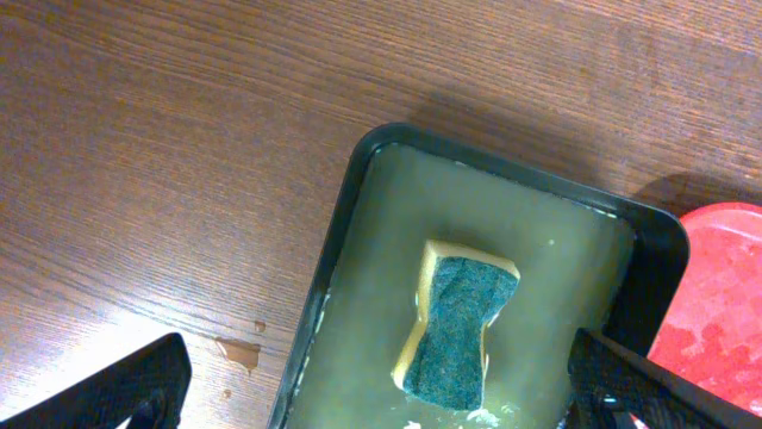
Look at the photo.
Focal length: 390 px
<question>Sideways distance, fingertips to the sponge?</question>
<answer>right 5.0 cm</answer>
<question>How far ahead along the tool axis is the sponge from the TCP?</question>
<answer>10.9 cm</answer>
